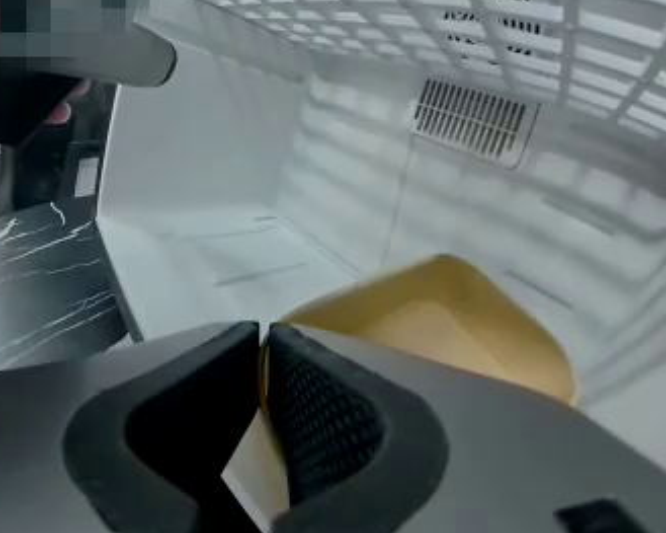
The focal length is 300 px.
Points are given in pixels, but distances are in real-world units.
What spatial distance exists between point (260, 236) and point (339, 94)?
0.178m

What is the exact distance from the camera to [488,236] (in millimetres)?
243

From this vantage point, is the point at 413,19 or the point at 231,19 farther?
the point at 231,19

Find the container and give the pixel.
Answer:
[464,317]

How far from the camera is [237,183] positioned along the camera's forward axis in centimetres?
32.1

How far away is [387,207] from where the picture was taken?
291 mm

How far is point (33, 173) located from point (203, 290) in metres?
0.803

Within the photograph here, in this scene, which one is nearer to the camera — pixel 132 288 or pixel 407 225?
pixel 132 288

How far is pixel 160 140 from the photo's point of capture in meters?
0.232

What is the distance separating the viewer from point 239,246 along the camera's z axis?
0.300m

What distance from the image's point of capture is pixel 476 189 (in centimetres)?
24.1

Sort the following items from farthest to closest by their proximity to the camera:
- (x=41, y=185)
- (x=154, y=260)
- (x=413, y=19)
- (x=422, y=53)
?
(x=41, y=185) → (x=154, y=260) → (x=422, y=53) → (x=413, y=19)

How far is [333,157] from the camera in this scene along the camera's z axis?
1.035 ft

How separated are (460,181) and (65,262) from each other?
41.5cm

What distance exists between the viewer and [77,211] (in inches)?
13.02

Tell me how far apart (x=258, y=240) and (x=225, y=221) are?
4.3 cm

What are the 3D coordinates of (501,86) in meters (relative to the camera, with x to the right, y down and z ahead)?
(0.136, -0.128, 0.202)

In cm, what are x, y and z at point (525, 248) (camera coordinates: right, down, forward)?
(14.7, -0.8, 22.8)
